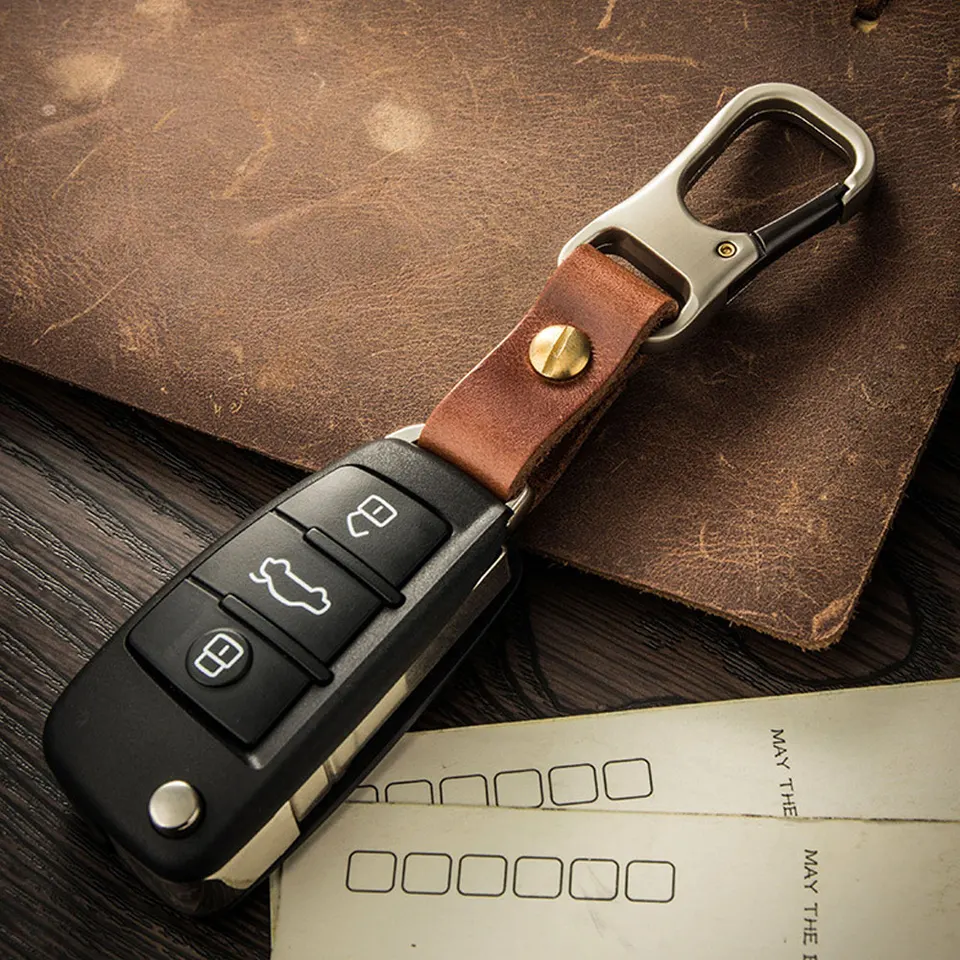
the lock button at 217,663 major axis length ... 21 millimetres.
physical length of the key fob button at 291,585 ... 21 millimetres.
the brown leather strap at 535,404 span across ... 17 millimetres.
